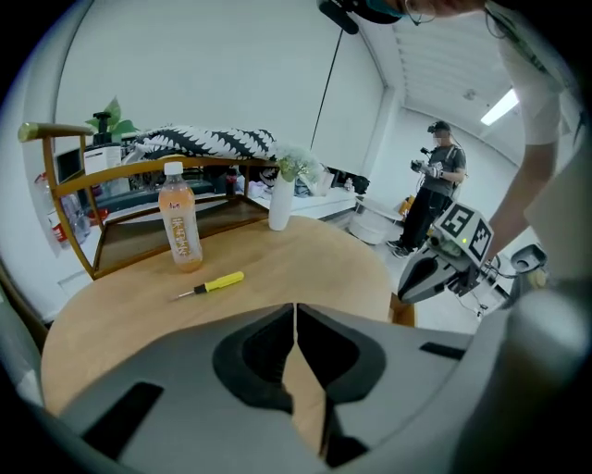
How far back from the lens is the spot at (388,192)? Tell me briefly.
I'd estimate 118.9 inches.
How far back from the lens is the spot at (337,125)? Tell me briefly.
I'd estimate 50.6 inches.
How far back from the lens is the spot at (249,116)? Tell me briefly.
I'd estimate 26.4 inches.
